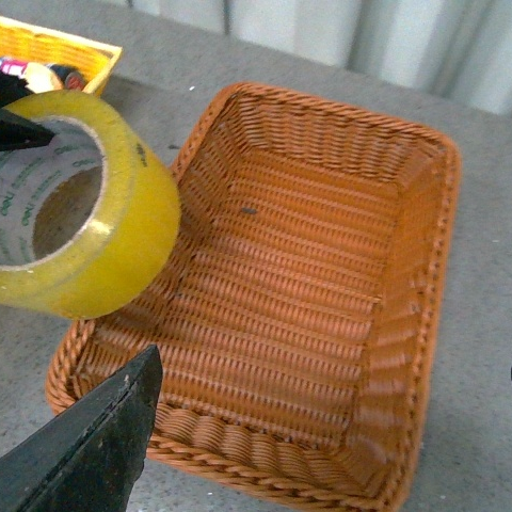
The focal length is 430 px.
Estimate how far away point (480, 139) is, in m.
0.52
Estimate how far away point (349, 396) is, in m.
0.33
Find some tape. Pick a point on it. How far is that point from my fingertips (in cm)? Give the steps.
Where the fingertips would meet: pixel (327, 356), depth ≈ 10.0 cm
Tape: pixel (45, 228), depth ≈ 26.1 cm
Ahead = object depth − fingertip depth = 26.1 − 10.0 = 16.1 cm
Right of the fingertips ≈ -16.2 cm
Down from the fingertips ≈ -4.3 cm
Total distance = √(ahead² + right² + down²) = √(16.1² + (-16.2)² + (-4.3)²) = 23.2 cm
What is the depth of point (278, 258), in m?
0.39
